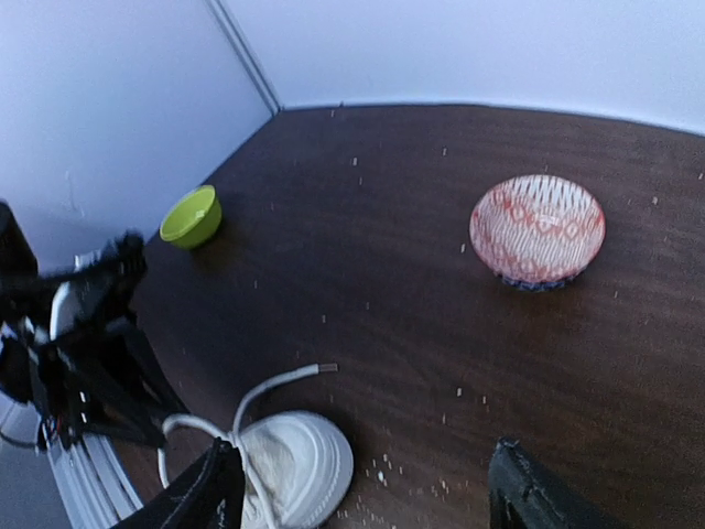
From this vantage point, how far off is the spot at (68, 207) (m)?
0.569 meters

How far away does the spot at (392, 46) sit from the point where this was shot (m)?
0.573 meters

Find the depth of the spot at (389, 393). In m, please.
0.301 meters

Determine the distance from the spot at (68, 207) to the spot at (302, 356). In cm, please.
58.2 centimeters

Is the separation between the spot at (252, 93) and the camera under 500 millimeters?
no

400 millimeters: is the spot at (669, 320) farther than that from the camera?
no

